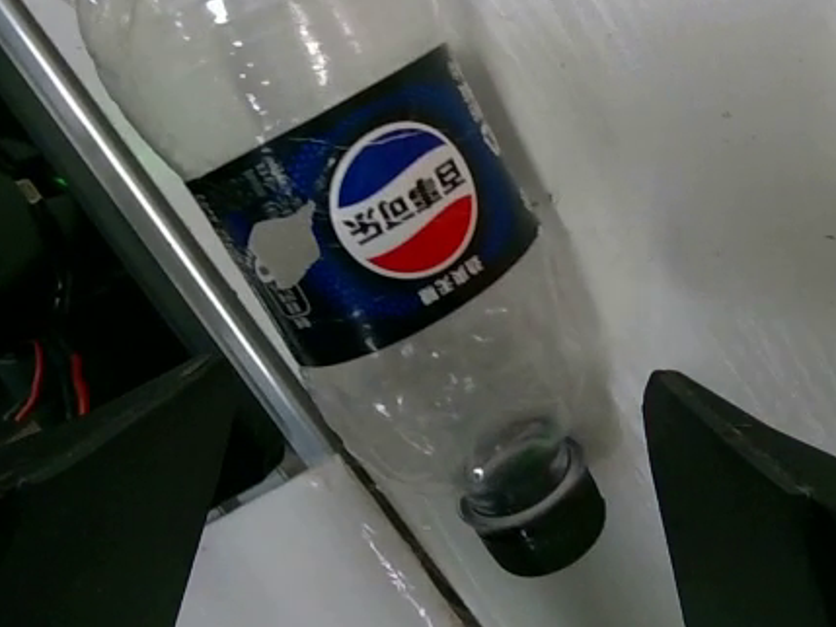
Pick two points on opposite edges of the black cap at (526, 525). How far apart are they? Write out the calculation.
True size: about 2.8 cm
Edges: (488, 547), (597, 485)
Size in pixels = sqrt((597 - 488)^2 + (547 - 485)^2) = 125 px
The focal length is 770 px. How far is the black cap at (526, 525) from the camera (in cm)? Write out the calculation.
Depth = focal length * true size / size in pixels = 770 * 2.8 / 125 = 17.2 cm
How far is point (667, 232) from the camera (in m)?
0.166
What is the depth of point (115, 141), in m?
0.202
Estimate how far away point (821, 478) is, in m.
0.088
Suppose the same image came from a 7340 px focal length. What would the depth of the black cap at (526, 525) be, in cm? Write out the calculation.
Depth = focal length * true size / size in pixels = 7340 * 2.8 / 125 = 164.4 cm
